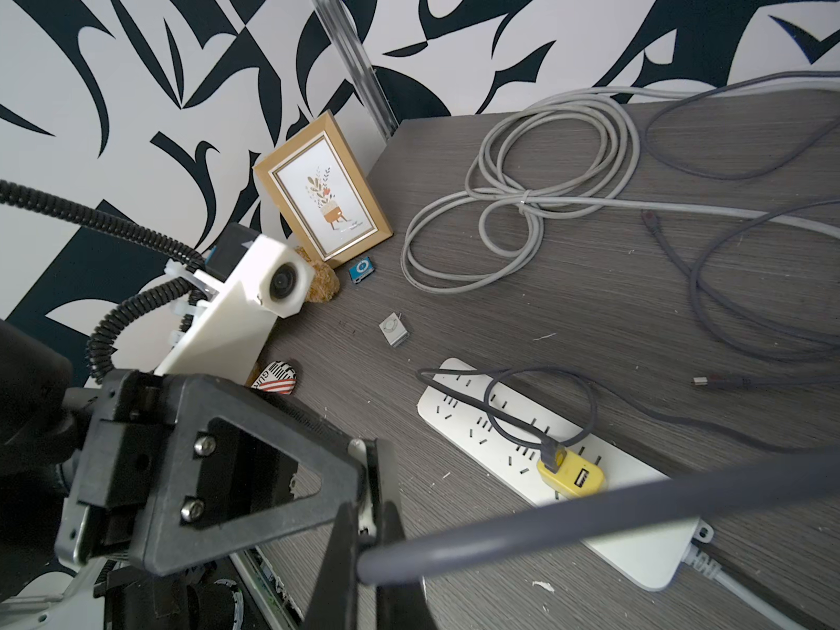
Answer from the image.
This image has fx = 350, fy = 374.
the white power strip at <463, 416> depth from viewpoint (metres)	0.356
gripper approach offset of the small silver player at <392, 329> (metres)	0.360
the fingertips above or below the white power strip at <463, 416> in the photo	below
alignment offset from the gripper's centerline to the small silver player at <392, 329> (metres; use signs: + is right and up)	[0.026, -0.139]
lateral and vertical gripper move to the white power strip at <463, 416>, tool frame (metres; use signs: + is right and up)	[0.092, -0.154]
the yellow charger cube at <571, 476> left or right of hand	right
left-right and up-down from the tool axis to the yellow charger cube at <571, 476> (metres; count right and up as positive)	[0.143, -0.120]
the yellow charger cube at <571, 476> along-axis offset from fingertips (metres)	0.117
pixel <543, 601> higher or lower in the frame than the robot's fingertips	lower
